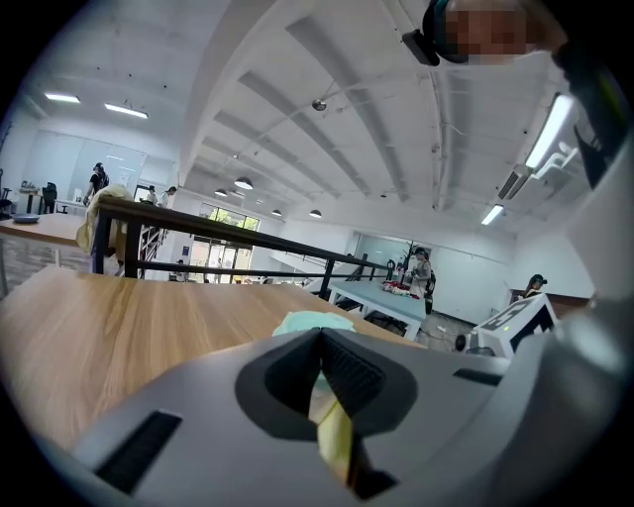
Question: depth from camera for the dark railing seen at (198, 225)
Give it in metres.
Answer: Approximately 0.55 m

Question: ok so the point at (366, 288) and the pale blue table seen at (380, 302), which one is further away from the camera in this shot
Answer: The point at (366, 288)

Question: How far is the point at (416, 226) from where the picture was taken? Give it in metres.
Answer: Approximately 4.72 m

